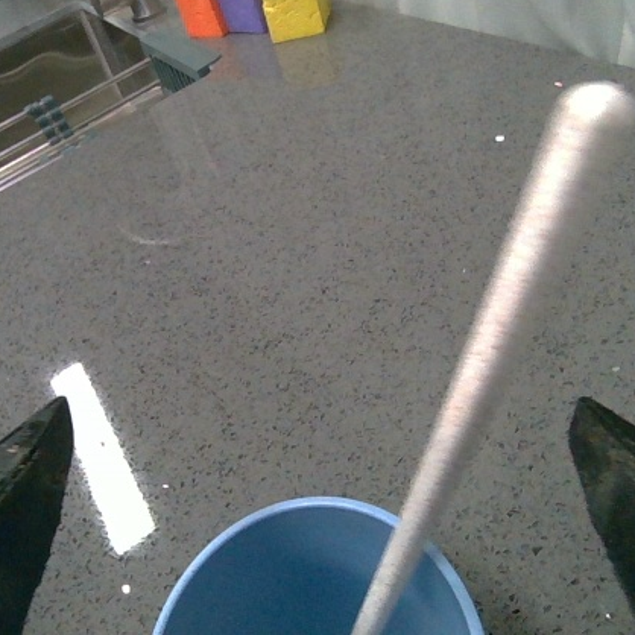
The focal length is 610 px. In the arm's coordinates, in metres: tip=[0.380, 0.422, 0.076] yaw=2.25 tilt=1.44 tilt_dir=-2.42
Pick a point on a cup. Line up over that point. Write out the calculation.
Cup: pixel (290, 567)
Where the gripper would land: (375, 580)
Gap right in the picture ≈ -0.032 m
Gap up in the picture ≈ 0.029 m
Picture right, in the arm's axes = (cos(yaw), sin(yaw)) = (cos(2.25), sin(2.25)) = (-0.628, 0.778)
Picture up, in the arm's axes = (-sin(yaw), cos(yaw)) = (-0.778, -0.628)
Move = gap right · picture right + gap up · picture up = -0.032 · (-0.628, 0.778) + 0.029 · (-0.778, -0.628) = (-0.002, -0.043) m
New position = tip + move = (0.380, 0.422) + (-0.002, -0.043) = (0.378, 0.379) m
Distance to move = √((-0.002)² + (-0.043)²) = 0.043 m
Already lined up (within 0.02 m)? 0.043 ≥ 0.02, so no
